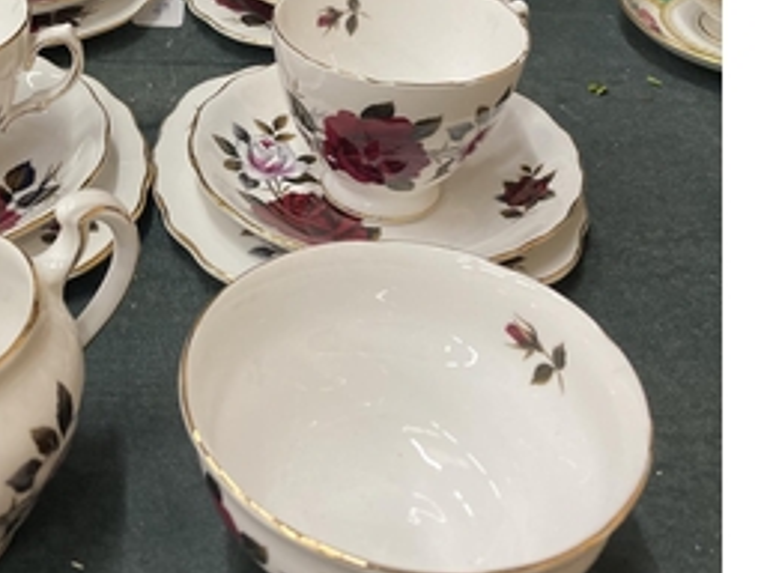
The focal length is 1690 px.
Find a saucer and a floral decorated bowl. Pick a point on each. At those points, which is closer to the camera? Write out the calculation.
Saucer: at (34, 243), depth: about 54.4 cm
Floral decorated bowl: at (413, 440), depth: about 47.6 cm
Compare the depths: 47.6 < 54.4
Closer to the camera: floral decorated bowl
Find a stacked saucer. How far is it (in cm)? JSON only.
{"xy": [10, 192], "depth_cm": 56.7}
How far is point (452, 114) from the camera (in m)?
0.52
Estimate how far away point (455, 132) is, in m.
0.52
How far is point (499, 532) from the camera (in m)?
0.45
